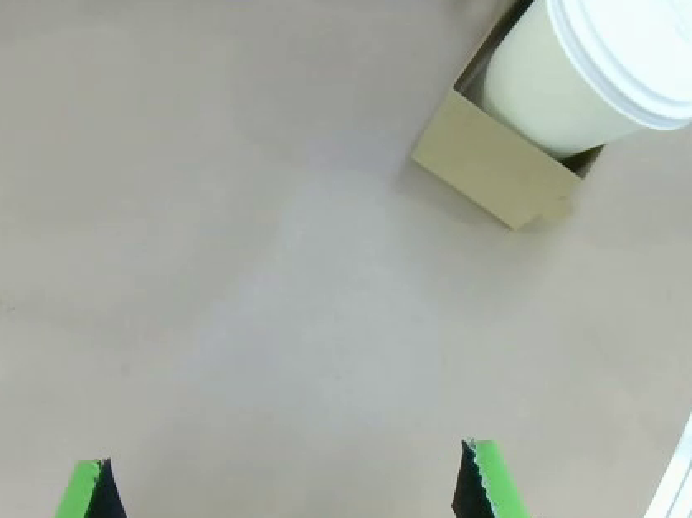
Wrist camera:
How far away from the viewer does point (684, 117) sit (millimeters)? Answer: I'd say 218 millimeters.
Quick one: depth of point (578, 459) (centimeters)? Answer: Estimated at 35.1 centimeters.
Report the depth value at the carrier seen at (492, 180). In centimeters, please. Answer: Its depth is about 33.8 centimeters.
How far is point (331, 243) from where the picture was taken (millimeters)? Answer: It's 360 millimeters away.
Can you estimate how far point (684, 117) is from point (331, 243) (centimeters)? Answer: My estimate is 21.3 centimeters.
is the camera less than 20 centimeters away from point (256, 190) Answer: No
